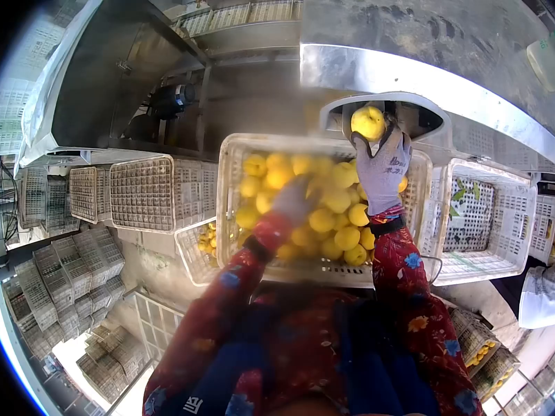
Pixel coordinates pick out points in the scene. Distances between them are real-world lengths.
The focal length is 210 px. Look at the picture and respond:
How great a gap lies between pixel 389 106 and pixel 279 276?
17.62 inches

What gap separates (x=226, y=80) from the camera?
1.188 metres

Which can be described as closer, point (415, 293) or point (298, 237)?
point (415, 293)

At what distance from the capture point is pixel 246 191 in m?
0.608

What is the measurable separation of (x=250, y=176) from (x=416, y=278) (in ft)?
1.606

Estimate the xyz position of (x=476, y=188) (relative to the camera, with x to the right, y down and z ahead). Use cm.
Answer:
(87.5, -8.9, 63.4)

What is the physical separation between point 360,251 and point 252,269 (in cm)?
33.6

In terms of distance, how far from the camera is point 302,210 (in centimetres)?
42.0

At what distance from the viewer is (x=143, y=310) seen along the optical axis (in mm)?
1947

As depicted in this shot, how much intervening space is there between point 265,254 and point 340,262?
319 millimetres

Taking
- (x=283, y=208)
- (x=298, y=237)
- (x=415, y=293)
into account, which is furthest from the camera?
(x=298, y=237)

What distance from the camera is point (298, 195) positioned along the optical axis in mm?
426

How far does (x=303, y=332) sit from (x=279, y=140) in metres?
0.401

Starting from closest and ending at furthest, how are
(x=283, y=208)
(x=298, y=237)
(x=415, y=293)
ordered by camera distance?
(x=415, y=293)
(x=283, y=208)
(x=298, y=237)

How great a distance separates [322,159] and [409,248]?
1.051 ft

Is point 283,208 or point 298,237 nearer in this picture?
point 283,208

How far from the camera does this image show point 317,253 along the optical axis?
622 millimetres

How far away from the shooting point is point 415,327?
0.228 m

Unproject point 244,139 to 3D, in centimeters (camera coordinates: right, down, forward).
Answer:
(-8.1, -16.5, 49.0)

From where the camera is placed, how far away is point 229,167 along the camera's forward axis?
53.7 centimetres

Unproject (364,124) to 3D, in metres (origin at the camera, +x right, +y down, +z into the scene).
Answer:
(0.142, -0.140, 0.313)

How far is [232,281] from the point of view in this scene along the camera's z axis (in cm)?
35.9
